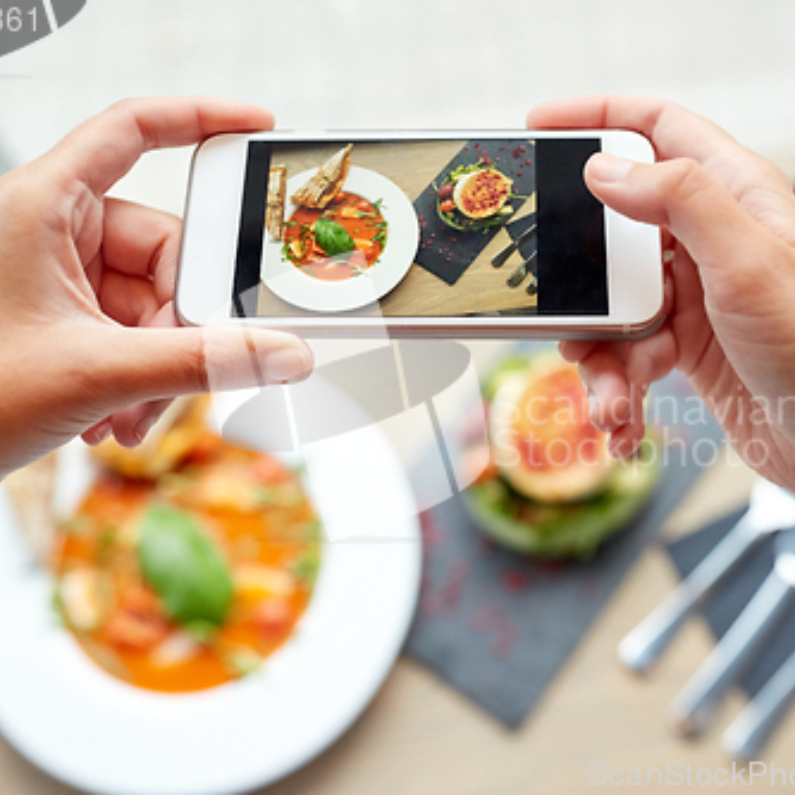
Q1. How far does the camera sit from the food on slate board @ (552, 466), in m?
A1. Roughly 0.590 metres from the viewpoint.

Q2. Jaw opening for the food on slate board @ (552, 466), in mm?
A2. About 117 millimetres.

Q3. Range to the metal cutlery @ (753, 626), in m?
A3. 0.574 metres.

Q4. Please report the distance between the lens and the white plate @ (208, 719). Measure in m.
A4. About 0.551 metres from the camera.

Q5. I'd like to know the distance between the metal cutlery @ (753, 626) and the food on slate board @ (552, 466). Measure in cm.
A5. approx 14.5 centimetres

